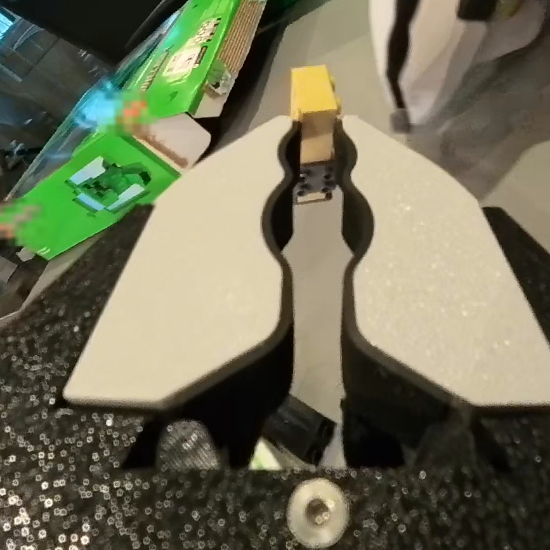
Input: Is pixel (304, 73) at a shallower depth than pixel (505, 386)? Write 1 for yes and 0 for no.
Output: 0
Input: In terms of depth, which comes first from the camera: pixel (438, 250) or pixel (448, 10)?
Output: pixel (438, 250)
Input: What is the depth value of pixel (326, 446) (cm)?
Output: 19.7
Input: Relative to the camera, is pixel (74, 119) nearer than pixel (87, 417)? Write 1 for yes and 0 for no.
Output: 0
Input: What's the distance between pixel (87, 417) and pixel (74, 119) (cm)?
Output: 55.9
